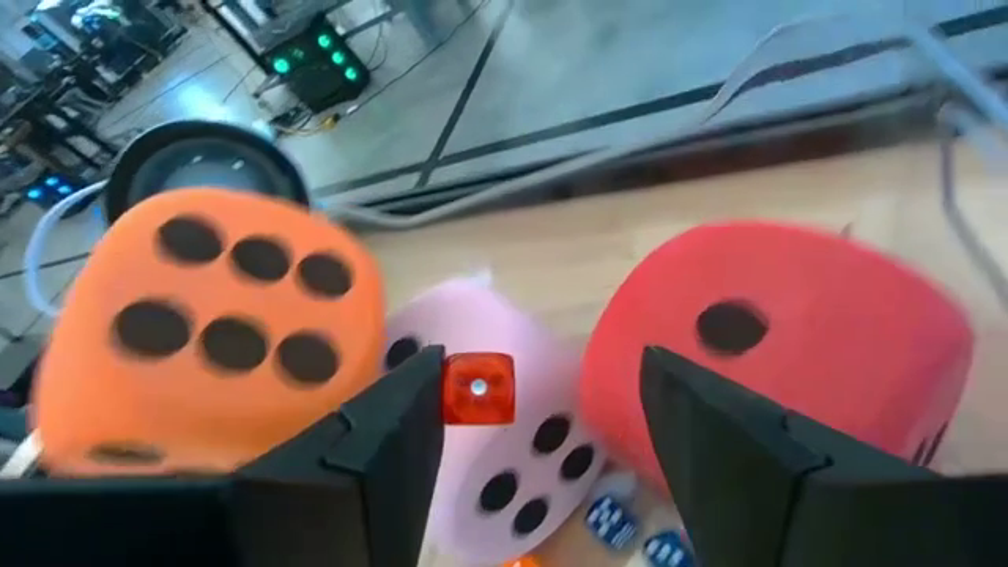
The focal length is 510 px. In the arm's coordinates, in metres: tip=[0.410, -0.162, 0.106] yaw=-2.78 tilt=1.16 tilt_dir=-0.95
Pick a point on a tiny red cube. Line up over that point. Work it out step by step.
Tiny red cube: at (478, 391)
Spot straight below the gripper: (624, 444)
Gap right in the picture ≈ -0.011 m
Gap up in the picture ≈ -0.009 m, ignoring height (the point only appears above the landing spot because of the viewpoint)
Picture right, in the arm's axes = (cos(yaw), sin(yaw)) = (cos(-2.78), sin(-2.78)) = (-0.935, -0.354)
Picture up, in the arm's axes = (-sin(yaw), cos(yaw)) = (0.354, -0.935)
Move = gap right × picture right + gap up × picture up = -0.011 × (-0.935, -0.354) + (-0.009) × (0.354, -0.935) = (0.007, 0.012) m
Target = tip + move = (0.410, -0.162) + (0.007, 0.012) = (0.417, -0.150) m
Distance to move = √(0.007² + 0.012²) = 0.014 m
Lined up before the move (within 0.02 m)? 0.014 < 0.02, so yes
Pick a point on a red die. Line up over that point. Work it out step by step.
Red die: at (770, 340)
Spot straight below the gripper: (624, 444)
Gap right in the picture ≈ 0.044 m
Gap up in the picture ≈ 0.013 m
Picture right, in the arm's axes = (cos(yaw), sin(yaw)) = (cos(-2.78), sin(-2.78)) = (-0.935, -0.354)
Picture up, in the arm's axes = (-sin(yaw), cos(yaw)) = (0.354, -0.935)
Move = gap right × picture right + gap up × picture up = 0.044 × (-0.935, -0.354) + 0.013 × (0.354, -0.935) = (-0.037, -0.028) m
Target = tip + move = (0.410, -0.162) + (-0.037, -0.028) = (0.373, -0.190) m
Distance to move = √((-0.037)² + (-0.028)²) = 0.046 m
Lined up before the move (within 0.02 m)? 0.046 ≥ 0.02, so no
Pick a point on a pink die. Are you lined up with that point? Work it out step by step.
Pink die: at (504, 457)
Spot straight below the gripper: (624, 444)
Gap right in the picture ≈ -0.043 m
Gap up in the picture ≈ 0.009 m, ignoring height (the point only appears below the landing spot because of the viewpoint)
Picture right, in the arm's axes = (cos(yaw), sin(yaw)) = (cos(-2.78), sin(-2.78)) = (-0.935, -0.354)
Picture up, in the arm's axes = (-sin(yaw), cos(yaw)) = (0.354, -0.935)
Move = gap right × picture right + gap up × picture up = -0.043 × (-0.935, -0.354) + 0.009 × (0.354, -0.935) = (0.043, 0.007) m
Target = tip + move = (0.410, -0.162) + (0.043, 0.007) = (0.453, -0.155) m
Distance to move = √(0.043² + 0.007²) = 0.044 m
Lined up (within 0.02 m)? 0.044 ≥ 0.02, so no
